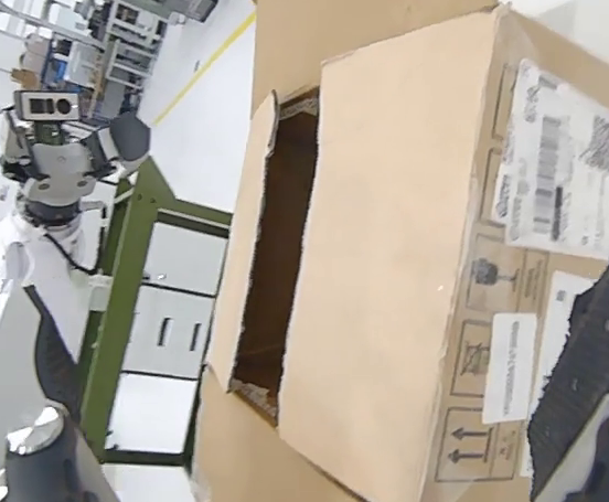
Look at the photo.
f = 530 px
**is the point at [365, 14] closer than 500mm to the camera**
Yes

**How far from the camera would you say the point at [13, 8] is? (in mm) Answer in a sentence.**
The point at [13, 8] sits about 5330mm away.

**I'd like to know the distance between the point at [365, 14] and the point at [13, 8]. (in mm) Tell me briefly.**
Around 6272mm, point to point.

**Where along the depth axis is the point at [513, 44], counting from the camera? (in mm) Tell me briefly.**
Depth: 222mm.

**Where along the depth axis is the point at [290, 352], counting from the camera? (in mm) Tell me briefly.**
Close to 314mm.

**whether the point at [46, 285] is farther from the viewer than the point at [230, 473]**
Yes

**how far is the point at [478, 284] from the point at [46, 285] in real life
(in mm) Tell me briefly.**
roughly 558mm

